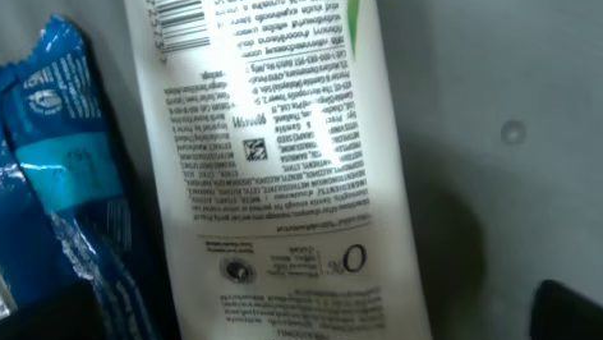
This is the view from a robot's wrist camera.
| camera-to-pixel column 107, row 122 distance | 0.12 m. |
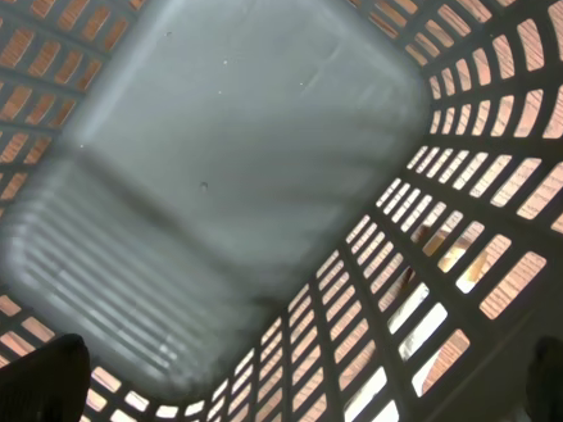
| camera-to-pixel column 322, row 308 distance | 0.28 m. |
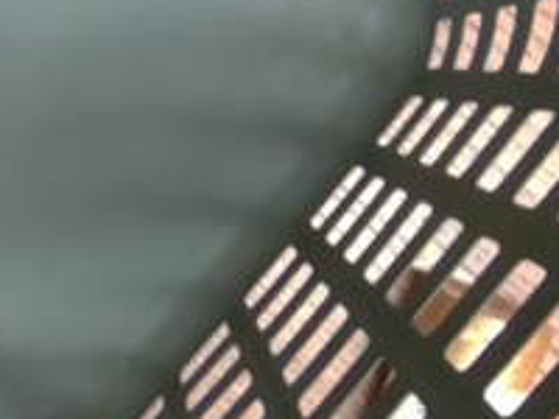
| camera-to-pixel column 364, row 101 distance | 0.35 m. |
